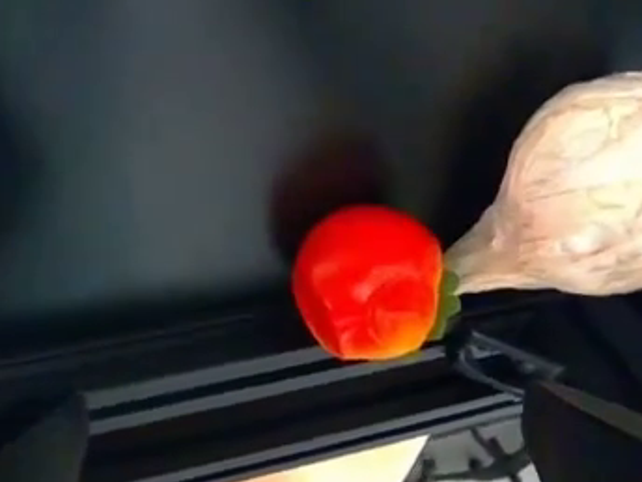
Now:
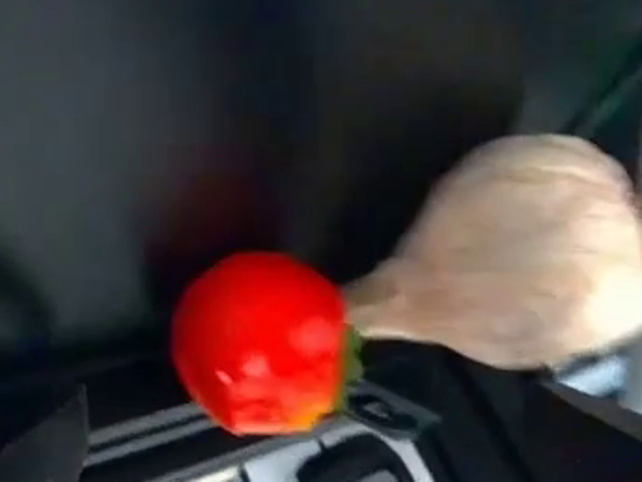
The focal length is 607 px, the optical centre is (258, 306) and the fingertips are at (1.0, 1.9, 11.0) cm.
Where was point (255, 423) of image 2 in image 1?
[356, 346]
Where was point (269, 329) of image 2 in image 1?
[365, 260]
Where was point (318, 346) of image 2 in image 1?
[410, 275]
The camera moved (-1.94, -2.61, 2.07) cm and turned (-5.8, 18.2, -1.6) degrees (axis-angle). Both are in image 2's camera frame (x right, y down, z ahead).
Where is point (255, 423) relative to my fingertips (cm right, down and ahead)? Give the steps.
Same point in image 1: (356, 346)
Lens distortion: small
Without the rotation = (356, 346) rotated by (5.8, -18.2, 1.6) degrees = (161, 284)
Disparity in y = 284 − 423 = -139 px
Pixels from centre = 284 − 306 = -22 px
Depth = (focal length × move down − pixels from centre × move ahead) / disparity = (607 × (-2.61) − (-22) × 2.07) / (-139) = (-1584.27 − (-45.54)) / (-139) = -1538.73 / (-139) = 11.1 cm
Right of the camera = (x − centre x) × depth / focal length = (255 − 258) × 11.1 / 607 = -0.1 cm
Down from the camera = (y − centre y) × depth / focal length = (423 − 306) × 11.1 / 607 = 2.1 cm
Offset = (right, down, depth) − fingertips = (-0.1, 2.1, 11.1) − (1.0, 1.9, 11.0) = (-1.1, 0.2, 0.1) cm
If I closed now, would that point be between the fingertips? yes
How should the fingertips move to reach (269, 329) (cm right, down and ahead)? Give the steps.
Same point in image 1: (365, 260)
Lens distortion: small
Without the rotation = (365, 260) rotated by (5.8, -18.2, 1.6) degrees = (173, 198)
Disparity in y = 198 − 329 = -131 px
Pixels from centre = 198 − 306 = -108 px
Depth = (focal length × move down − pixels from centre × move ahead) / disparity = (607 × (-2.61) − (-108) × 2.07) / (-131) = (-1584.27 − (-223.56)) / (-131) = -1360.71 / (-131) = 10.4 cm
Right of the camera = (x − centre x) × depth / focal length = (269 − 258) × 10.4 / 607 = 0.2 cm
Down from the camera = (y − centre y) × depth / focal length = (329 − 306) × 10.4 / 607 = 0.4 cm
Offset = (right, down, depth) − fingertips = (0.2, 0.4, 10.4) − (1.0, 1.9, 11.0) = (-0.8, -1.5, -0.6) cm
If I closed now, would that point be between the fingertips? maybe
